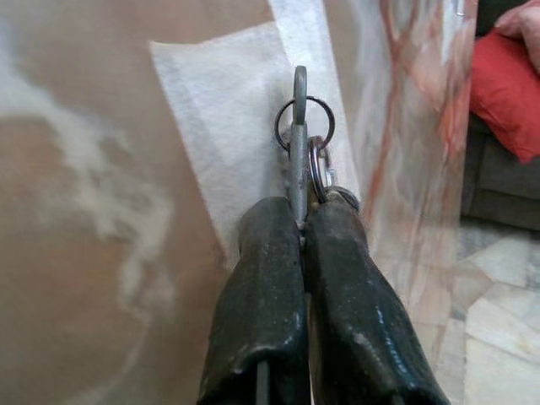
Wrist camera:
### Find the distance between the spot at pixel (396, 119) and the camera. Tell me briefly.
It's roughly 22.5 cm from the lens.

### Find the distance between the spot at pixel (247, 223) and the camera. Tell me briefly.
It's roughly 9.7 cm from the lens.

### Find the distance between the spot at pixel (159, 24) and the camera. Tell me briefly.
It's roughly 7.9 cm from the lens.

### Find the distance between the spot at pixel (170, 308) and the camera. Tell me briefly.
It's roughly 9.0 cm from the lens.

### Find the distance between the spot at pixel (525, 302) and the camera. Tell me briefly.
It's roughly 99.0 cm from the lens.

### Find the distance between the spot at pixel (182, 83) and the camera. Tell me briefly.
It's roughly 8.5 cm from the lens.

